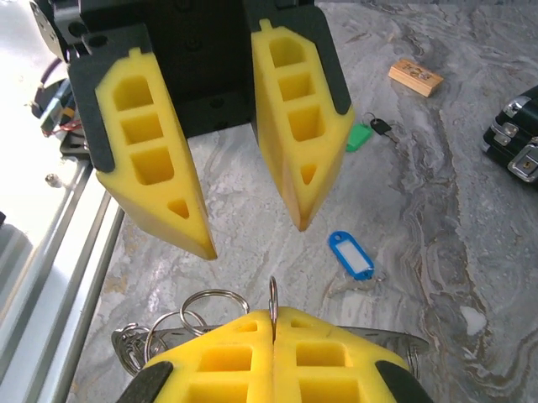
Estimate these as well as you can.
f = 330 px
<question>From the wrist camera's view, which side of the green-tagged key at pixel (360,137) faces toward the gripper: left or right? Format: JSON</question>
<answer>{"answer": "left"}</answer>
<question>If a grasp were aimed at the exact centre of this view, on which side of the gripper would the green-tagged key at pixel (360,137) be, left or right? Format: JSON</question>
<answer>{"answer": "right"}</answer>
<question>With pixel rows counted downward from the top edge, which has the smaller row number, the green-tagged key at pixel (360,137) or the blue-tagged key at pixel (350,254)? Format: JSON</question>
<answer>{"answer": "the green-tagged key"}</answer>
